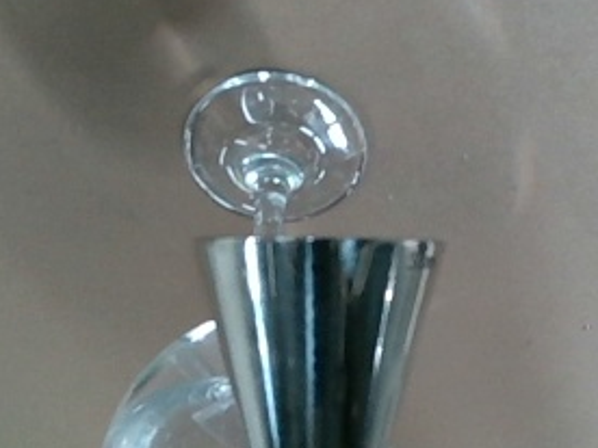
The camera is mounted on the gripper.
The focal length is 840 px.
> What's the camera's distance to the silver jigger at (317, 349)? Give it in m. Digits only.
0.113
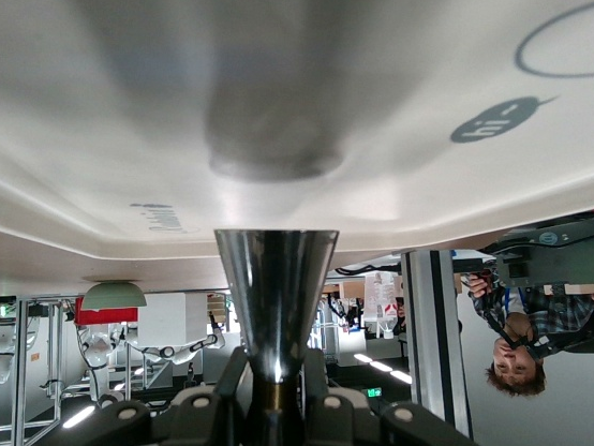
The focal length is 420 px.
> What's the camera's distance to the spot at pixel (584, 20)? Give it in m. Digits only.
0.065
